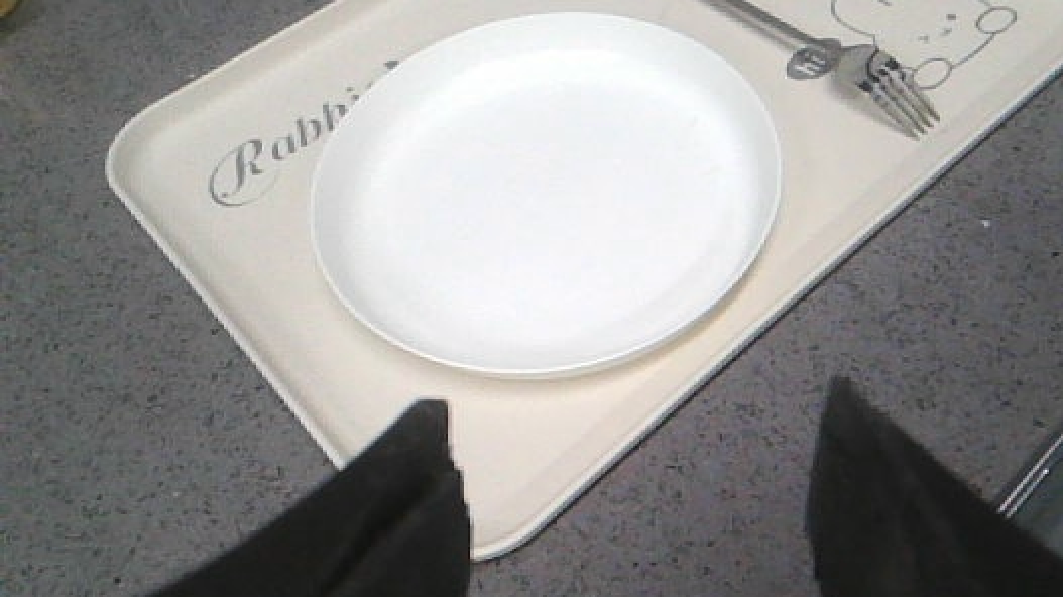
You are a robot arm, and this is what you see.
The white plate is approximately 18 cm in width.
